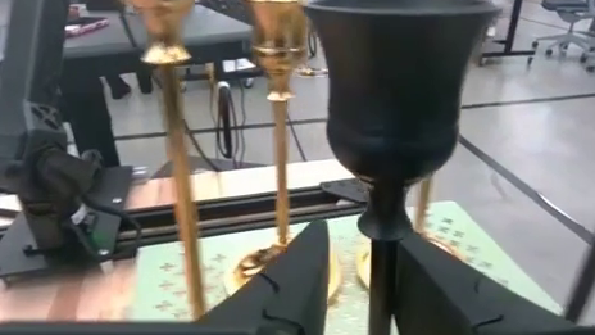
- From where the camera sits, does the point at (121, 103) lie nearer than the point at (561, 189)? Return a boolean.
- false
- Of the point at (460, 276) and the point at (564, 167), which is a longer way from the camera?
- the point at (564, 167)
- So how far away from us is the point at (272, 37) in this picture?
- about 6.6 inches
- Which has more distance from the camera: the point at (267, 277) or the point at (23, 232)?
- the point at (23, 232)
